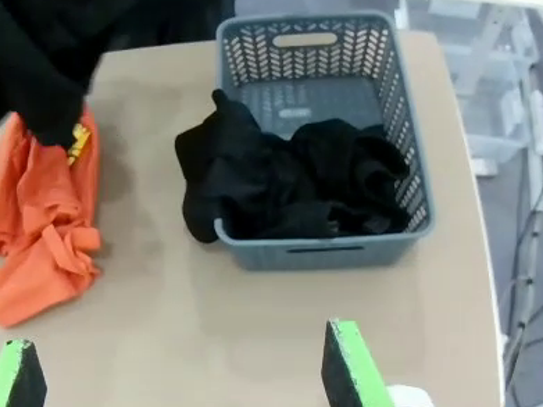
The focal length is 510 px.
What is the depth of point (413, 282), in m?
0.572
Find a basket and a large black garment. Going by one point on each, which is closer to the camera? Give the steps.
Basket: at (299, 70), depth ≈ 68.7 cm
Large black garment: at (324, 184), depth ≈ 56.3 cm
Compare the depths: 56.3 < 68.7
Closer to the camera: large black garment
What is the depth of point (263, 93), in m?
0.702
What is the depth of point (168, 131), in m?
0.707
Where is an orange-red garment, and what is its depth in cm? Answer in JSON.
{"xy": [34, 216], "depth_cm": 61.9}
